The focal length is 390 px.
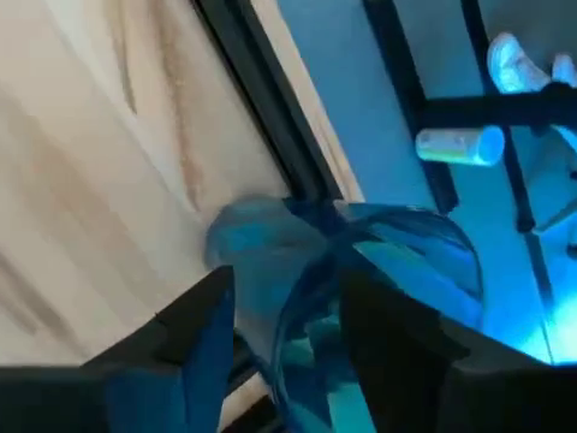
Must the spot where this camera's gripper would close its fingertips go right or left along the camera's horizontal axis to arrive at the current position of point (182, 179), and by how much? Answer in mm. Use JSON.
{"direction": "left", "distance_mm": 54}

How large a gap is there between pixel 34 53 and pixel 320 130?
14.0 centimetres

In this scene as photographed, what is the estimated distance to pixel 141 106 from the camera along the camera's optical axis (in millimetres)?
181

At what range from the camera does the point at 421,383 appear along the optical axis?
6.7 cm

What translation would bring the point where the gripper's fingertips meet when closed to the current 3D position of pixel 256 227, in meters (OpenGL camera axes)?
(-0.015, 0.013, -0.076)

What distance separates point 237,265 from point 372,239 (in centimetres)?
6.8

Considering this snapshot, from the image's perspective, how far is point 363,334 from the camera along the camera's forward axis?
0.088 m

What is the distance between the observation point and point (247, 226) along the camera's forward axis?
0.195m

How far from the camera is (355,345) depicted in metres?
0.093

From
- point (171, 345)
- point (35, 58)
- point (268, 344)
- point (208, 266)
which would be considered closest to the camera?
point (171, 345)

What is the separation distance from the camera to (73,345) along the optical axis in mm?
187

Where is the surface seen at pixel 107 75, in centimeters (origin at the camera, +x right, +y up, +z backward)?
(-8.3, 6.5, -17.1)

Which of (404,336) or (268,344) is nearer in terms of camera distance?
(404,336)

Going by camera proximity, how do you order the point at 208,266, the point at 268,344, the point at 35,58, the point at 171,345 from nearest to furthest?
the point at 171,345
the point at 268,344
the point at 35,58
the point at 208,266

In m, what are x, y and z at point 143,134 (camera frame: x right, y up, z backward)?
(-0.071, 0.040, -0.184)

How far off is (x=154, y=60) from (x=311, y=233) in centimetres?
11.3

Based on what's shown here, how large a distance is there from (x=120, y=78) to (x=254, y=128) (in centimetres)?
7.1

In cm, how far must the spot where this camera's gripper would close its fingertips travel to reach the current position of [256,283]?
4.9

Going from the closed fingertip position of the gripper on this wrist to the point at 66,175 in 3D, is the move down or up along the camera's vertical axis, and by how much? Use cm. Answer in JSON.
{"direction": "up", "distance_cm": 3.8}

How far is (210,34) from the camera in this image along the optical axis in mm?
190

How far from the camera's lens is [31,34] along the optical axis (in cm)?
15.4

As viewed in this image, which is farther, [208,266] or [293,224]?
[208,266]

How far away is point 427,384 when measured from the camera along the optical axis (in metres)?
0.065

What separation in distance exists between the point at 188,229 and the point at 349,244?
0.332 feet

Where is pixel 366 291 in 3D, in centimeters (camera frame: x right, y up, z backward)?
(1.7, -1.6, -8.7)
